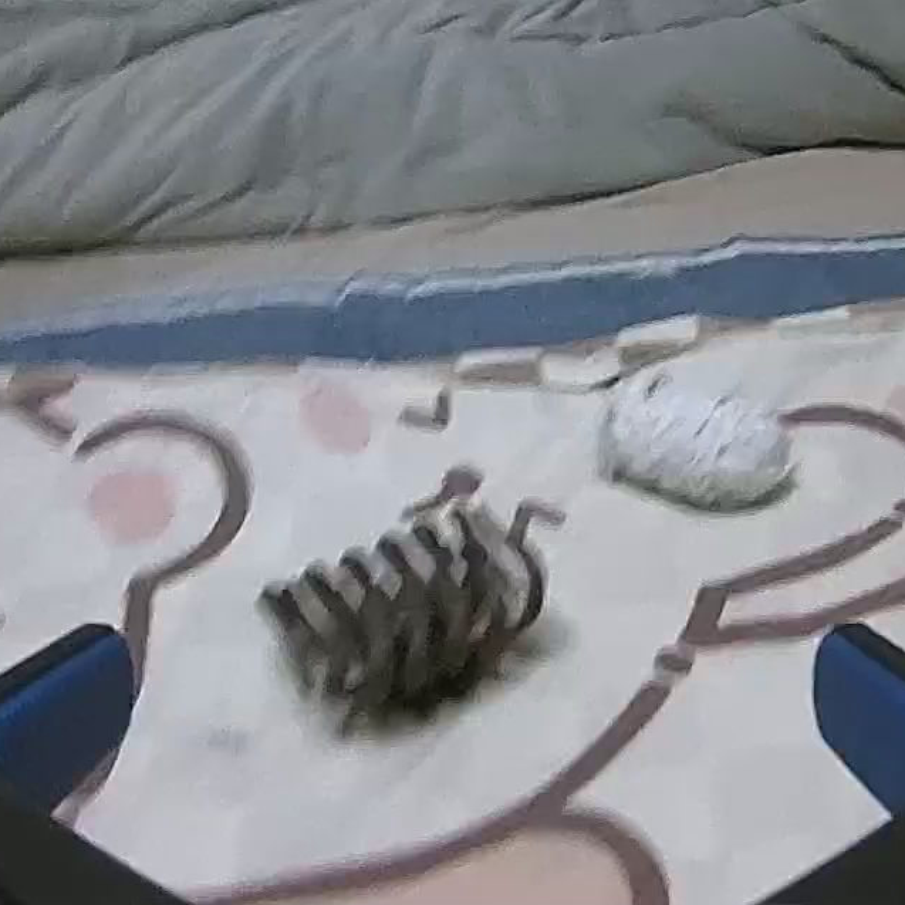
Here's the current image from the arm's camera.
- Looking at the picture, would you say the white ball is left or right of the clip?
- right
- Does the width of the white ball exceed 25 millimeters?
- yes
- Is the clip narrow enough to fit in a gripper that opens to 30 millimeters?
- no
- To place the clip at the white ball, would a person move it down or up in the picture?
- up
